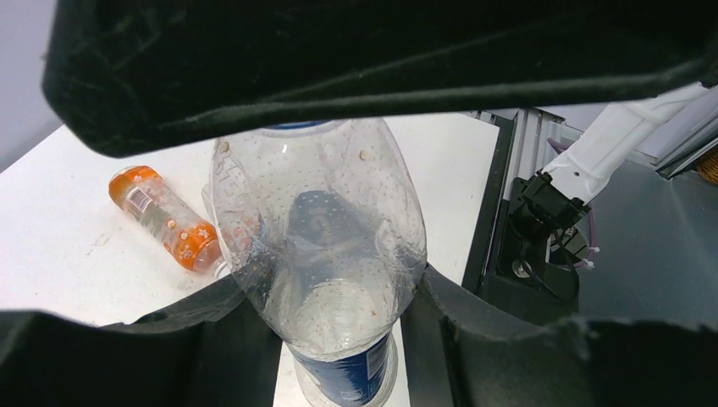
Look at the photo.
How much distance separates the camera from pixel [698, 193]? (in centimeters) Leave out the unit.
68.9

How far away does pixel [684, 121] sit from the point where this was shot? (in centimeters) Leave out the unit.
64.5

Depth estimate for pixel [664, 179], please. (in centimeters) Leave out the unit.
69.9

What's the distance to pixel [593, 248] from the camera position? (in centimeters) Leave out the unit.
58.6

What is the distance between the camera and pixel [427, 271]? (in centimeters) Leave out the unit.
11.0

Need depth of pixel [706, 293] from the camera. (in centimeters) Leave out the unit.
57.2

